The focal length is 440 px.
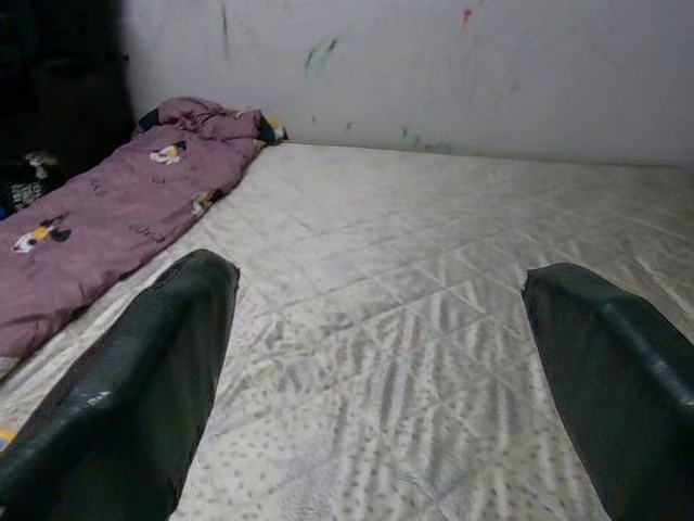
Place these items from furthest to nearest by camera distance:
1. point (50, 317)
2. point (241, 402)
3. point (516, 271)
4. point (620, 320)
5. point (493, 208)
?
point (493, 208) > point (516, 271) > point (50, 317) > point (241, 402) > point (620, 320)

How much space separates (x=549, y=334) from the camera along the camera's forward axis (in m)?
0.094

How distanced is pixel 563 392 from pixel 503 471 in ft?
1.556

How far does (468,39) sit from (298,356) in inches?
40.44

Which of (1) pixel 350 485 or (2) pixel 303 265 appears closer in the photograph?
(1) pixel 350 485

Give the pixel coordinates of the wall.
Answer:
(434, 65)

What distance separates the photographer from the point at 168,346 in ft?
0.214

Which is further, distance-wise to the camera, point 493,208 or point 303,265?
point 493,208

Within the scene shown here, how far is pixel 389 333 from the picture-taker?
681 millimetres

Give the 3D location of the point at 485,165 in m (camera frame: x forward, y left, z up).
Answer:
(1.273, -0.400, 0.258)

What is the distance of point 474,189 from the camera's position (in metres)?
1.137

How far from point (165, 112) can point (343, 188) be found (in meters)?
0.709

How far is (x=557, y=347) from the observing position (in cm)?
9.0

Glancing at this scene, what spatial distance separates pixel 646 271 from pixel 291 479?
74.1 cm

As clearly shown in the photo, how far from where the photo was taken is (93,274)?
0.783m

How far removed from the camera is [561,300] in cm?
8.7

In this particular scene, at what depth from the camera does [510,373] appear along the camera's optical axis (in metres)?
0.612

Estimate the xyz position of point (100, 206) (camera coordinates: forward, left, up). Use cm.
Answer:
(101.7, 56.9, 11.1)
